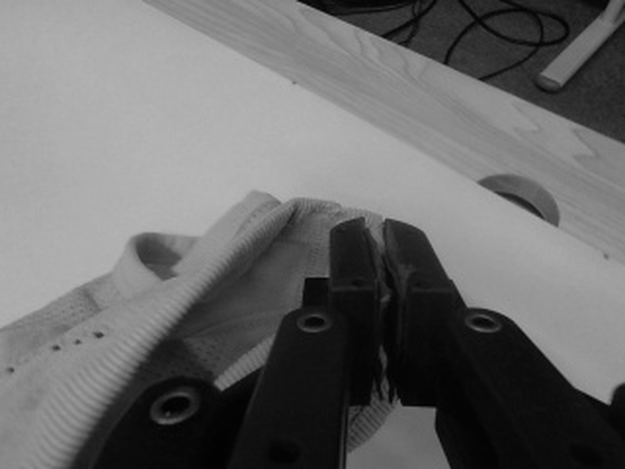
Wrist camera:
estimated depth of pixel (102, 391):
0.088 meters
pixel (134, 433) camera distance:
0.055 meters
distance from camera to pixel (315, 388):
0.058 meters
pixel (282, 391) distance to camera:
0.058 meters
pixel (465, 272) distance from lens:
0.194 meters
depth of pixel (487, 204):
0.214 meters
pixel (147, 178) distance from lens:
0.240 meters
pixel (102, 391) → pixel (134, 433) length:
0.039 meters
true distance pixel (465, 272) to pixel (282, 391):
0.156 meters
